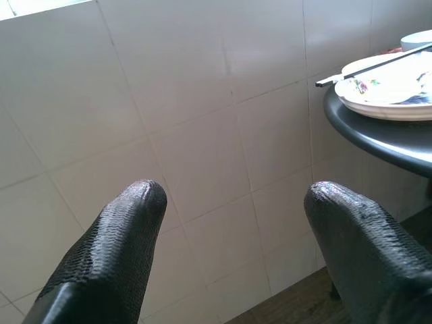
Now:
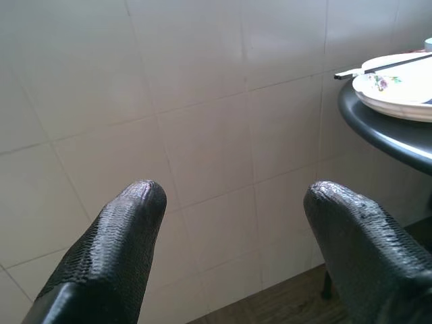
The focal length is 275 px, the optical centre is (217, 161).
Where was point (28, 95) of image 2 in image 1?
[21, 130]
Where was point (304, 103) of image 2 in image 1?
[292, 109]
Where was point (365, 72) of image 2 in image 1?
[344, 77]
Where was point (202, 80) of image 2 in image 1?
[190, 98]
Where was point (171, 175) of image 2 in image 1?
[169, 192]
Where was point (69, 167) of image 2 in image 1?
[67, 195]
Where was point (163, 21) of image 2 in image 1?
[146, 46]
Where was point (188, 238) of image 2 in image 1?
[192, 252]
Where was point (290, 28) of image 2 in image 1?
[270, 40]
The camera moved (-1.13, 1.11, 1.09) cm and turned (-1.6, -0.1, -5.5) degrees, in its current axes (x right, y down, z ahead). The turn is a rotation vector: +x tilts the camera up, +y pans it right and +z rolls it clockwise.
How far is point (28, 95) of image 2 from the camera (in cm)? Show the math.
In image 1: (21, 130)
Lens distortion: small
With the camera's turn undone = (21, 130) rotated by (1.6, 0.1, 5.5) degrees = (25, 104)
Parallax in y = 104 - 95 = 9 px, too small to triangulate
Estimated depth ≈ 43.4 cm
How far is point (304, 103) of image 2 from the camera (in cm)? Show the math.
In image 1: (292, 109)
Lens distortion: small
With the camera's turn undone = (292, 109) rotated by (1.6, 0.1, 5.5) degrees = (298, 109)
Parallax in x = 298 - 304 = -6 px, too small to triangulate
Estimated depth ≈ 62.5 cm
